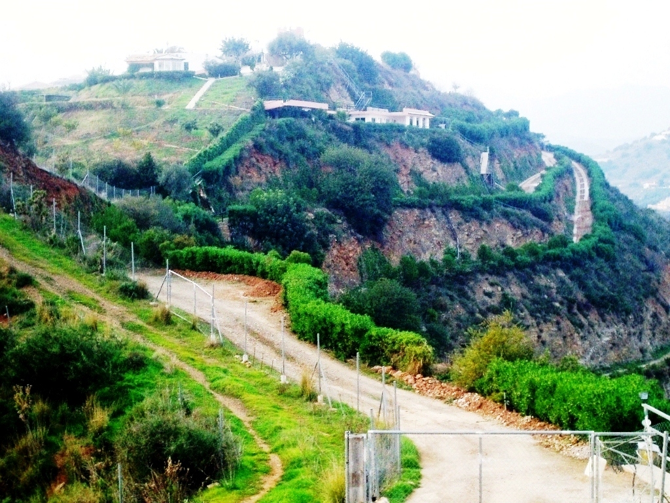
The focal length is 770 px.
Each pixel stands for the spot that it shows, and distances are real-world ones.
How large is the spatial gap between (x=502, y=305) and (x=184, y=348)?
3540cm

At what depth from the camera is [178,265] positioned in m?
32.0

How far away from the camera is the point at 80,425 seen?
51.4 feet

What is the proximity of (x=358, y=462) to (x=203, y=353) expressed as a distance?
1078cm

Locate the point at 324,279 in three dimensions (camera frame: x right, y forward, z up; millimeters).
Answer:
(-359, 27125, -983)

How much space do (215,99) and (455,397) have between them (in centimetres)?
5552

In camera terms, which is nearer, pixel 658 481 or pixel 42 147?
pixel 658 481

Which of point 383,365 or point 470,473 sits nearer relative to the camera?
point 470,473

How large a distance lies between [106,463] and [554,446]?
28.2 feet

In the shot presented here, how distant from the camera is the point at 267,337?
77.4 ft

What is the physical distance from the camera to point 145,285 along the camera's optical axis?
25250 mm

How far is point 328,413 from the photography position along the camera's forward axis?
16734mm

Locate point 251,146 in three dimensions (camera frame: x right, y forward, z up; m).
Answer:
(-6.36, 58.53, 8.01)

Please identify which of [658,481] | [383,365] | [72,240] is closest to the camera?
[658,481]

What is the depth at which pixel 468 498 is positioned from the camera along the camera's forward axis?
12.0 m

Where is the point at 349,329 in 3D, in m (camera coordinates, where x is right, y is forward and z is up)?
(0.42, 22.12, -2.25)

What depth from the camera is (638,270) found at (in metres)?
67.9

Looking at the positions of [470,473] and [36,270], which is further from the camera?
[36,270]

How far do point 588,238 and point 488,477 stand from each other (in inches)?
2320

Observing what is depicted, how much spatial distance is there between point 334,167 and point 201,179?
14258mm

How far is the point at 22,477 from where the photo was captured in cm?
1414

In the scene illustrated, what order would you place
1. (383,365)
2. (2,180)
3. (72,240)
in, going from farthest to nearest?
(2,180), (72,240), (383,365)

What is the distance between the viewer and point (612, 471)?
12820 mm
